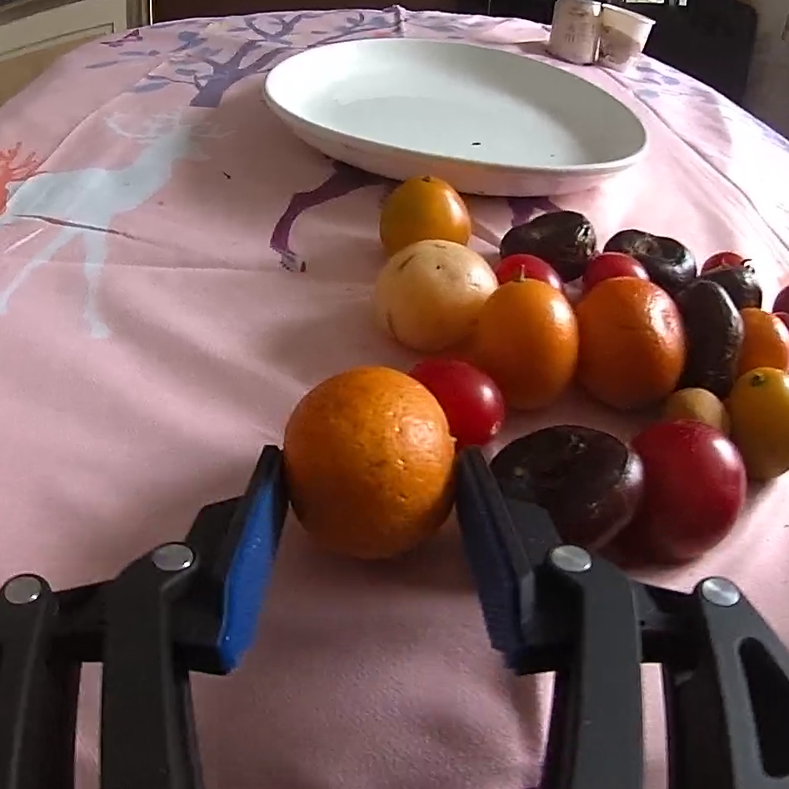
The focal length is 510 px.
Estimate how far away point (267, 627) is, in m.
0.104
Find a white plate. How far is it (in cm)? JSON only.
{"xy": [491, 121], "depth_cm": 33.3}
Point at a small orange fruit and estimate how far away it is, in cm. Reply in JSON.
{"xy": [370, 448], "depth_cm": 10.3}
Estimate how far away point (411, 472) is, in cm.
10.3
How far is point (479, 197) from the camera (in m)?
0.260
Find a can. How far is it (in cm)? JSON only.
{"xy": [574, 34], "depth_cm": 53.0}
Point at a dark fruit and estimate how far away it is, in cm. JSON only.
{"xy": [578, 474], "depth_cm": 10.9}
